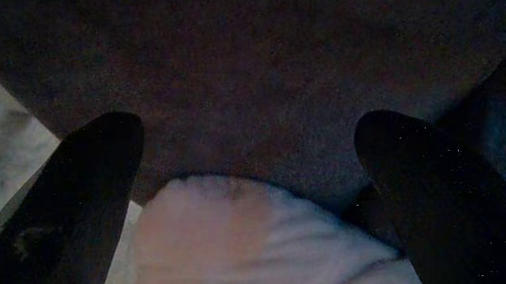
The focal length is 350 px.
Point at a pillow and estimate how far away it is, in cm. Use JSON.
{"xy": [223, 243], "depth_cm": 19.4}
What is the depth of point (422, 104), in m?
0.155
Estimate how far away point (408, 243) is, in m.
0.076
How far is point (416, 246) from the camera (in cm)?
7.3
